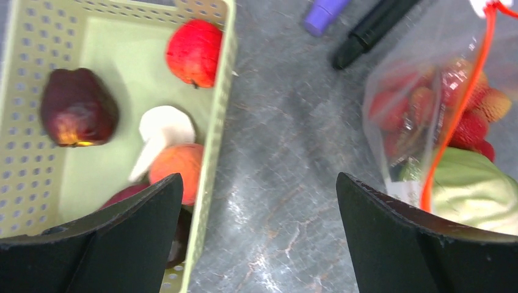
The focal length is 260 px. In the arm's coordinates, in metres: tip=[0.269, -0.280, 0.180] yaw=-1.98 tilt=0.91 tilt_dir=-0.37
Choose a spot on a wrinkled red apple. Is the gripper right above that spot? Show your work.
Wrinkled red apple: pixel (78, 109)
Going straight down, the gripper lands at: (268, 167)
Error right in the image ~ -0.186 m
Error up in the image ~ 0.061 m
Image right, in the arm's axes = (cos(yaw), sin(yaw)) = (cos(-1.98), sin(-1.98)) = (-0.398, -0.917)
Image up, in the arm's axes = (-sin(yaw), cos(yaw)) = (0.917, -0.398)
Move = error right * image right + error up * image up = -0.186 * (-0.398, -0.917) + 0.061 * (0.917, -0.398) = (0.130, 0.146) m
New position = tip + move = (0.269, -0.280) + (0.130, 0.146) = (0.399, -0.134) m
Length of the move = sqrt(0.130**2 + 0.146**2) = 0.195 m
Lined up (within 0.02 m)? 0.195 >= 0.02, so no
